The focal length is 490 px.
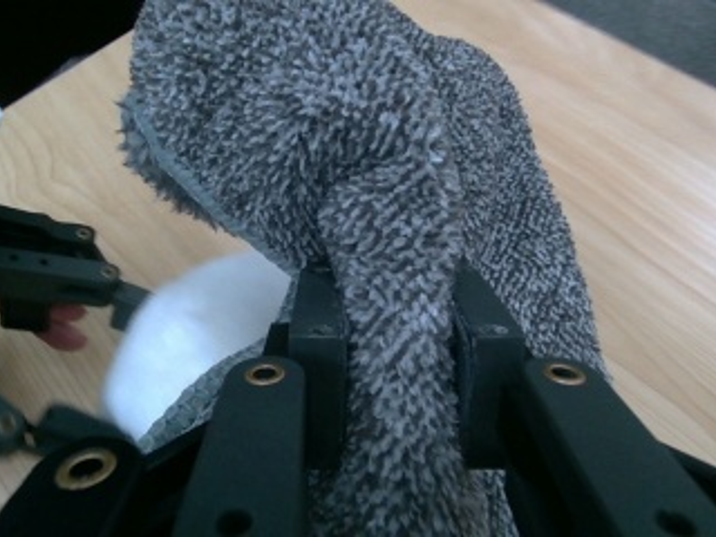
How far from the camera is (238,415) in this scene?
0.202 feet

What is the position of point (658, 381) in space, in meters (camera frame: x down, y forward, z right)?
(0.055, 0.240, 0.147)

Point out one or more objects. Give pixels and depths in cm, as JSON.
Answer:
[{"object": "grey towel", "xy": [365, 191], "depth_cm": 8.7}]

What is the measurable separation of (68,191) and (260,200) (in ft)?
0.96

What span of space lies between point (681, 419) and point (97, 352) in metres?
0.30

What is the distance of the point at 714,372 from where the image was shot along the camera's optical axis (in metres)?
0.24

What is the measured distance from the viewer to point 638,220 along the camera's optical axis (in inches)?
11.05

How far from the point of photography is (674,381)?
240mm

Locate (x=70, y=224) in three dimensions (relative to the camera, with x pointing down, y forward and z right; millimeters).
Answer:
(-19, 204, -123)

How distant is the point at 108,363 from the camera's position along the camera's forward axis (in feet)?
0.88

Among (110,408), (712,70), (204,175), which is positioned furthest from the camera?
(712,70)

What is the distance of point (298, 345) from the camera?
0.243 feet

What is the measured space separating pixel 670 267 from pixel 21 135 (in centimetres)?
43.6

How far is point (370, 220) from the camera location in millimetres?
86

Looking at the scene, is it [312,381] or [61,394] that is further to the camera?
[61,394]

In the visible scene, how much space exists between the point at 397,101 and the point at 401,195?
0.68 inches

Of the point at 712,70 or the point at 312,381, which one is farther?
the point at 712,70

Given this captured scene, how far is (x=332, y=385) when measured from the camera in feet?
0.25
